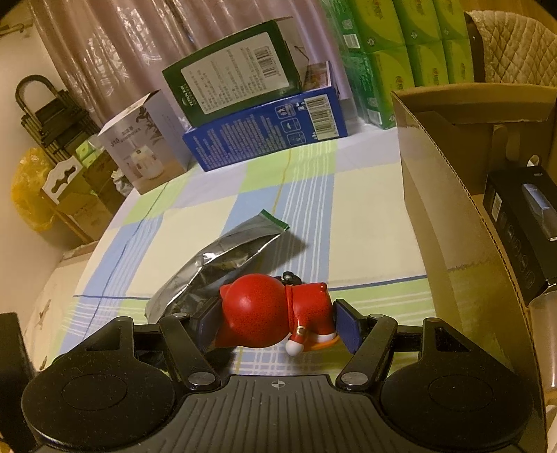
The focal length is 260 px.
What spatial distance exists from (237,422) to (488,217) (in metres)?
0.28

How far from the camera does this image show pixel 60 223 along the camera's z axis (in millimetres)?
1178

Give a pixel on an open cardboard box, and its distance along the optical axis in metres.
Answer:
(452, 216), 0.106 metres

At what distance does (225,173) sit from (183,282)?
0.27m

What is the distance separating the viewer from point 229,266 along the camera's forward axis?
0.24 m

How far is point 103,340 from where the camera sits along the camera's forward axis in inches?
2.68

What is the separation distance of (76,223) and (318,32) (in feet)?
5.25

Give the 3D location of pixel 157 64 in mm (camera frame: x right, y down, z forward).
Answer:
(-695, -1026, 1134)

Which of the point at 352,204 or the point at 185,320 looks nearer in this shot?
the point at 185,320

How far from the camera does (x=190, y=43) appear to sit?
1.03 m

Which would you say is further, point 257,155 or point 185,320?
point 257,155

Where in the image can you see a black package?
(518, 244)

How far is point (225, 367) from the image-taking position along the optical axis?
216mm

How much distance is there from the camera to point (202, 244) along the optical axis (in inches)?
13.54

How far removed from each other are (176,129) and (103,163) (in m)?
0.81

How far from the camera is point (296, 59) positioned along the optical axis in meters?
0.34

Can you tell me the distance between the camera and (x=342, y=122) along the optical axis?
0.37 metres

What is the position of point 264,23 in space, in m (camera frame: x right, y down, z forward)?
(-0.018, -0.300, 0.266)

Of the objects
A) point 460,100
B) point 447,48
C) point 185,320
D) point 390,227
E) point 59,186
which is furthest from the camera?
point 59,186
